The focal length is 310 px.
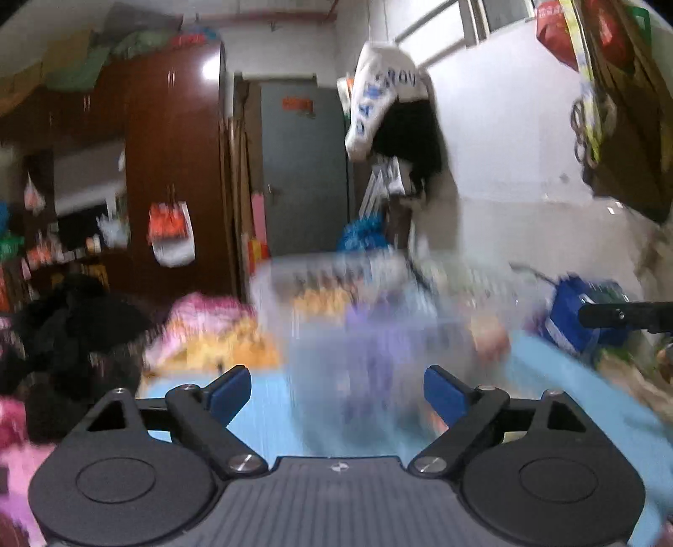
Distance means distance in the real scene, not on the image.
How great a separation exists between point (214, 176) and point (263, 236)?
719 mm

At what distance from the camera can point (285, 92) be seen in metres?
2.28

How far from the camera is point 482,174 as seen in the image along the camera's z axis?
109.0 centimetres

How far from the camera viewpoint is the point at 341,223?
110.53 inches

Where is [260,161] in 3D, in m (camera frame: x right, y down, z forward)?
(-0.641, -1.168, 2.445)

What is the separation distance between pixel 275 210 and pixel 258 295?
8.119 ft

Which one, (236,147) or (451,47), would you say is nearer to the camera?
(451,47)

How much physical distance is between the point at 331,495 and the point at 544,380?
1.330ft

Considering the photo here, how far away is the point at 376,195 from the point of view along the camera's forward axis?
187.5 centimetres

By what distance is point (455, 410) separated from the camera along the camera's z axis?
0.10 meters

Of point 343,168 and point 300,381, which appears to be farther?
point 343,168

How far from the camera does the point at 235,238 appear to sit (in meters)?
2.49

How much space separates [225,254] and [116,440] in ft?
7.88

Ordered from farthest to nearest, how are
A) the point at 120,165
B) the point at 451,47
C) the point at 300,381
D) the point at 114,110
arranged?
the point at 120,165
the point at 114,110
the point at 451,47
the point at 300,381

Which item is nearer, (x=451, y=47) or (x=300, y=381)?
(x=300, y=381)

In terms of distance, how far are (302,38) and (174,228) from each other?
7.418 feet

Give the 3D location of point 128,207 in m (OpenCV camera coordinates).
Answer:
(-1.597, -0.701, 1.961)

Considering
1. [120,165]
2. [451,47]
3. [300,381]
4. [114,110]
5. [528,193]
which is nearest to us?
[300,381]

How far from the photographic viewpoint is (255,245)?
2.53 m

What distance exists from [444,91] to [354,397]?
1485mm

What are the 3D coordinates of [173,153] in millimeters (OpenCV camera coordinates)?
(-1221, -1086, 1941)

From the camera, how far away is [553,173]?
75.9 cm

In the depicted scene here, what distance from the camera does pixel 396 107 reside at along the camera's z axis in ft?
3.92
